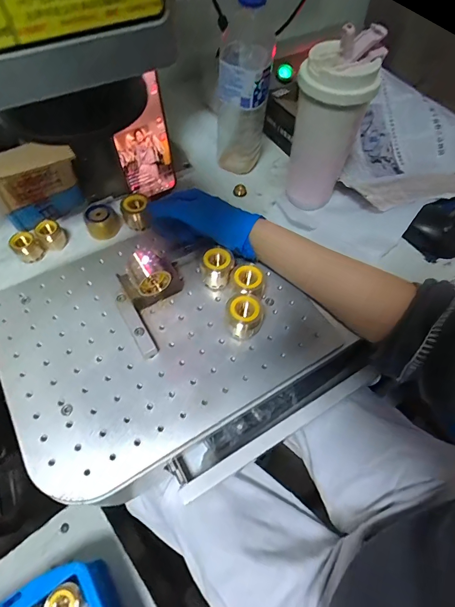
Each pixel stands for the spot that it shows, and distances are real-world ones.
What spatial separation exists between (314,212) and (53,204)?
36.4 cm

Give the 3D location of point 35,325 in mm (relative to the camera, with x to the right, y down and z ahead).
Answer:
(-220, 26, 395)

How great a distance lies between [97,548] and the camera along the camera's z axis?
526mm

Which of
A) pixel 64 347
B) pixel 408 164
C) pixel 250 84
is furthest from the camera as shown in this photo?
pixel 408 164

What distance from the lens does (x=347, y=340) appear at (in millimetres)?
407

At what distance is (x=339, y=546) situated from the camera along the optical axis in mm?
452

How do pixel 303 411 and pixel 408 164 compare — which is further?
pixel 408 164

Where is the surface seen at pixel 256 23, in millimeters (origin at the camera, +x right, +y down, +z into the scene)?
(32, -311, 384)

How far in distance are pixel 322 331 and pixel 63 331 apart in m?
0.299

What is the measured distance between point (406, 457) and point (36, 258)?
55.2 cm

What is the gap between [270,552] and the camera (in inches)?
16.67

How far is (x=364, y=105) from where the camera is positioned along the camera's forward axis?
0.374m

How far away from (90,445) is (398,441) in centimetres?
39.1

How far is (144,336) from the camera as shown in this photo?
380mm

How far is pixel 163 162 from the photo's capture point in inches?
19.01

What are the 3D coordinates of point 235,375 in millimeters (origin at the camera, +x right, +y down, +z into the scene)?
(9, 78, 372)

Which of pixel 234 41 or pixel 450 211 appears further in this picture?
pixel 450 211

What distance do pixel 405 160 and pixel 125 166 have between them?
433 millimetres

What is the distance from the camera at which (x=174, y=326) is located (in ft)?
1.311

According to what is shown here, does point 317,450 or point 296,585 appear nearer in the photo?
point 296,585

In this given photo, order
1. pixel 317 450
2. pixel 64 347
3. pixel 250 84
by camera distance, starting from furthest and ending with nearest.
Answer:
pixel 317 450 → pixel 250 84 → pixel 64 347

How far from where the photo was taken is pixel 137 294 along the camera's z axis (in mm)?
379

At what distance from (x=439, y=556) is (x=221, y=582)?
24.0 centimetres
